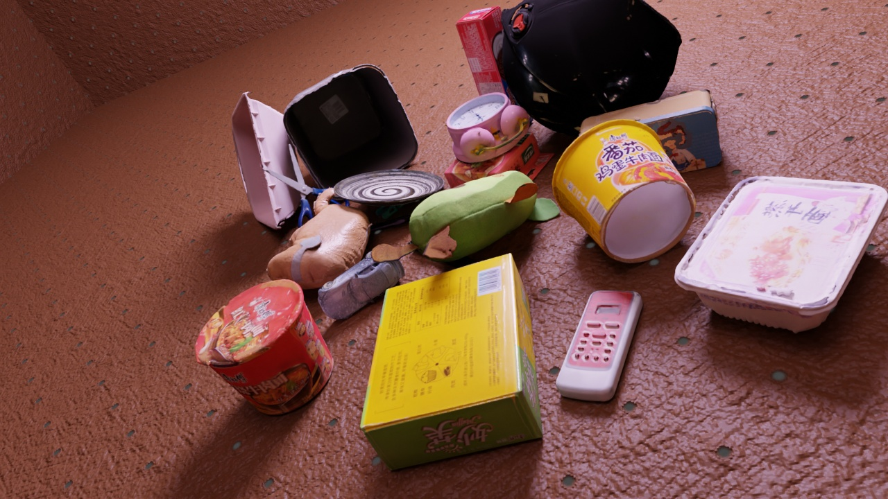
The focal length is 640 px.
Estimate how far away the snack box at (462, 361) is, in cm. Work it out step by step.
Endpoints: (455, 268), (455, 457)
Actual span ≈ 19.4 cm
Span in the image = 457 − 268 = 189 px
Depth = focal length × actual span / span in the image = 640 × 19.4 / 189 = 65.7 cm
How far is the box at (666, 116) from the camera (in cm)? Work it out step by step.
Endpoints: (580, 134), (714, 105)
Actual span ≈ 17.6 cm
Span in the image = √((714 − 580)² + (134 − 105)²) = 137 px
Depth = focal length × actual span / span in the image = 640 × 17.6 / 137 = 82.2 cm
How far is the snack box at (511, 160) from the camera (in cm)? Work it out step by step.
Endpoints: (450, 187), (548, 153)
Actual span ≈ 16.0 cm
Span in the image = √((548 − 450)² + (187 − 153)²) = 104 px
Depth = focal length × actual span / span in the image = 640 × 16.0 / 104 = 98.5 cm
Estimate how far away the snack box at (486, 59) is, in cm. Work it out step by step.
Endpoints: (479, 8), (490, 93)
Actual span ≈ 14.0 cm
Span in the image = √((490 − 479)² + (93 − 8)²) = 86 px
Depth = focal length × actual span / span in the image = 640 × 14.0 / 86 = 104.2 cm
